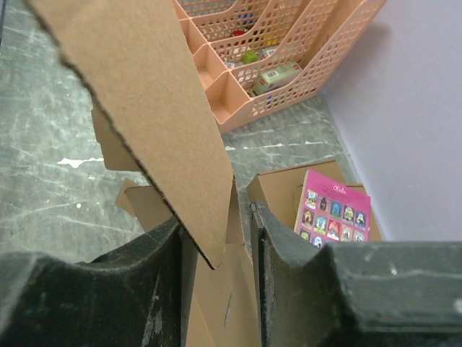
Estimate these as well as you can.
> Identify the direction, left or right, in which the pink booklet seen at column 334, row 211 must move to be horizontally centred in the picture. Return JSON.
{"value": "left"}
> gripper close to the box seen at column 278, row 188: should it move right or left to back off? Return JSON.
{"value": "left"}
